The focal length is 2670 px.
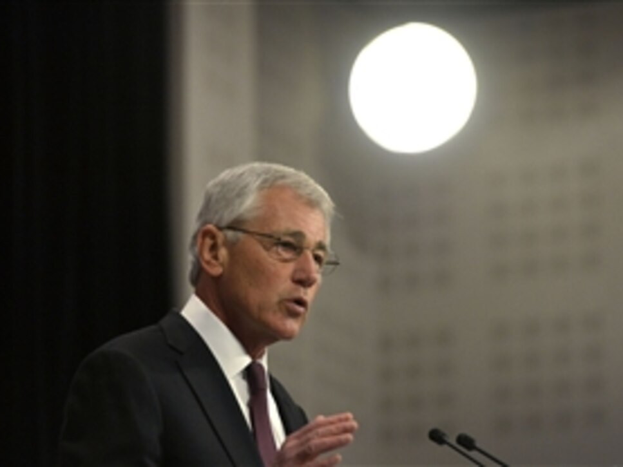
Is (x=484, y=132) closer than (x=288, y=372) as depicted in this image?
No

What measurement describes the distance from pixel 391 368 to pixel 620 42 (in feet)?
7.17

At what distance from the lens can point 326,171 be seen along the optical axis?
1395 cm

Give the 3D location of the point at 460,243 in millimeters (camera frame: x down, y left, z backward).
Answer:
(57, -818, -14671)

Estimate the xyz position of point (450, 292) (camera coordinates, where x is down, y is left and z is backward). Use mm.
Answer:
(325, -763, -14624)

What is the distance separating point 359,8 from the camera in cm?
1476

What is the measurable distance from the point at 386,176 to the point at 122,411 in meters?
10.5

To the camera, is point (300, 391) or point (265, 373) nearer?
point (265, 373)

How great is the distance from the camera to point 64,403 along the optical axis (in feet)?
28.4

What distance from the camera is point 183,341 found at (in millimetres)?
4996

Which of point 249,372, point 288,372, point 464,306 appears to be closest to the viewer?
point 249,372

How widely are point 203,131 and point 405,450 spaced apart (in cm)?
428

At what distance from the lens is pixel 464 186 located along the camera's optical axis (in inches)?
579

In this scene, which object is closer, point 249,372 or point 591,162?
point 249,372

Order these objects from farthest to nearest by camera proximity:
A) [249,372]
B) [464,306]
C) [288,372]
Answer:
[464,306] → [288,372] → [249,372]

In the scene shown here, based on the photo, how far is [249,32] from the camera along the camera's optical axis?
11.6 meters

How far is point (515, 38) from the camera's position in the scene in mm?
14819

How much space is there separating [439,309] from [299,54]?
72.1 inches

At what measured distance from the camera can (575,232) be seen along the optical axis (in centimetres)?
1410

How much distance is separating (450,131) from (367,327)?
2.63 meters

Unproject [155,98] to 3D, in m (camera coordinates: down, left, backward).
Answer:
(-0.47, 0.54, -9.23)

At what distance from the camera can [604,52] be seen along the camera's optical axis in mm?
14287

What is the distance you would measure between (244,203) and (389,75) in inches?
266
